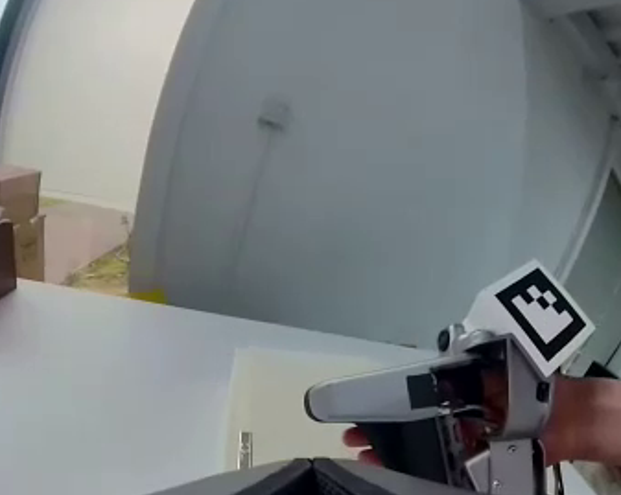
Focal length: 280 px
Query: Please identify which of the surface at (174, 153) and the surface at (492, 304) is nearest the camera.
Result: The surface at (492, 304), it seems.
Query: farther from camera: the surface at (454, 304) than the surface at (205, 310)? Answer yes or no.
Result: yes
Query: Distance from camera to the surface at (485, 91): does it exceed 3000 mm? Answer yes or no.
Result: no
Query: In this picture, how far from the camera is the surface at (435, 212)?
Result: Depth: 1184 mm.
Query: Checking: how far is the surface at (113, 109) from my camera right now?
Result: 1064 mm or so.
